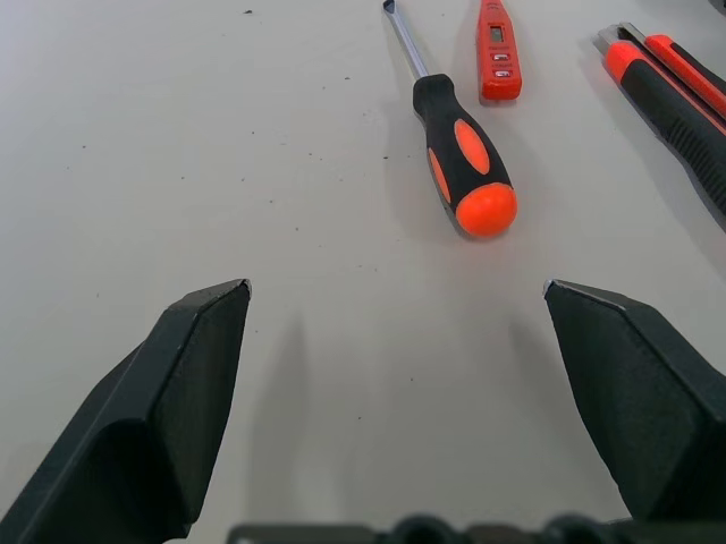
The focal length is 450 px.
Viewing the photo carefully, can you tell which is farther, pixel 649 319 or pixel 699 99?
pixel 699 99

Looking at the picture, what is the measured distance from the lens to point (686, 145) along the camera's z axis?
0.553 feet

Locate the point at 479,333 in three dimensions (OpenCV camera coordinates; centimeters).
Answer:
(3.6, 1.9, 13.8)

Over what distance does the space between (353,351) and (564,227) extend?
0.280ft

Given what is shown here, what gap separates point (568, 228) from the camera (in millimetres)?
155

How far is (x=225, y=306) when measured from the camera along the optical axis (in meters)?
0.086

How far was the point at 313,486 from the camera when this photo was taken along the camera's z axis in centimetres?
12.0

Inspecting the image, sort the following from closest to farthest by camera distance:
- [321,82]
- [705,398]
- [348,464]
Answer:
[705,398] → [348,464] → [321,82]

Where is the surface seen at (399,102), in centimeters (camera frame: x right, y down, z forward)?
(1.6, -7.4, 19.4)

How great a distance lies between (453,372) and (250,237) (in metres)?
0.085

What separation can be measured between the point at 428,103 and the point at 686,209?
0.335 ft

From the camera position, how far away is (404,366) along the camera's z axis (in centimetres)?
13.5

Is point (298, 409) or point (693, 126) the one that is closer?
point (298, 409)

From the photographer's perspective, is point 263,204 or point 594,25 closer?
point 263,204

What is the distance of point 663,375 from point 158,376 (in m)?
0.072

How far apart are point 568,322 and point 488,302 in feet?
0.166

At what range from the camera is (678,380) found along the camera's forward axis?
0.062 meters

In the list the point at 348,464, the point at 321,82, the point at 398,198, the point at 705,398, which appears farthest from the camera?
the point at 321,82

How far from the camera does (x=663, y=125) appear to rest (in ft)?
0.579

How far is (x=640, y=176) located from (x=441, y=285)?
0.089 meters

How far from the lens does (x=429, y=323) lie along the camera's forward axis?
14.1cm

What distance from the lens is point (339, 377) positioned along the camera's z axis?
0.135 m

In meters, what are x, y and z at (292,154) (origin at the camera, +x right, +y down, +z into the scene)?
(-0.029, -0.049, 0.184)
